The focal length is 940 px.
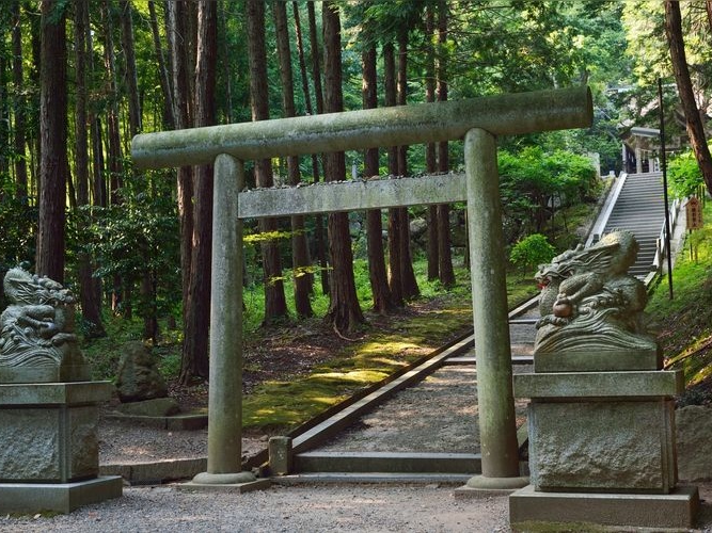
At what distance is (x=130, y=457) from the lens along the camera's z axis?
1125cm

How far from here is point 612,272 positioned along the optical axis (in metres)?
7.21

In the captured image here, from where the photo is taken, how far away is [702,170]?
1250 cm

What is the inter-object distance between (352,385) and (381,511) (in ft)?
20.0

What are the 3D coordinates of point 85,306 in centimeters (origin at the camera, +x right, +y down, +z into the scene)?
(-647, 96, 2238)

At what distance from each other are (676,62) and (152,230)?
34.9 ft

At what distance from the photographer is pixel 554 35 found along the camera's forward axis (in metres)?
25.7

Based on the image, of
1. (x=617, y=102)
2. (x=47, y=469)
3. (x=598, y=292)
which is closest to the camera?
(x=598, y=292)

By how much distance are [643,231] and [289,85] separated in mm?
16060

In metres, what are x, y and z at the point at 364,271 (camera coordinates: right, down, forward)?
(0.33, 0.19, 36.38)

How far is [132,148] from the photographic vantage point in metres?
10.6

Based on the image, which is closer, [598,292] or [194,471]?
[598,292]

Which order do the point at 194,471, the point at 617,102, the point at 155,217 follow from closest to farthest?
the point at 194,471 → the point at 155,217 → the point at 617,102

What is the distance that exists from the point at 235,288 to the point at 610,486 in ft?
15.7

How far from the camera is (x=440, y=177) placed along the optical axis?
9.36 metres

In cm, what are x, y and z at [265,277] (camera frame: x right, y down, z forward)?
(-214, 26, 2207)

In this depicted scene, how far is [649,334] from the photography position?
23.0ft

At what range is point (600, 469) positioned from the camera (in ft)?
22.2

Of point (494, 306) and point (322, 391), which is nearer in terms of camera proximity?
point (494, 306)

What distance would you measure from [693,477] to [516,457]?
1642 millimetres

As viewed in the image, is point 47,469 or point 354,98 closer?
point 47,469

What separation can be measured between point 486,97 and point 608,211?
28071 millimetres

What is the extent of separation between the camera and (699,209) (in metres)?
22.8
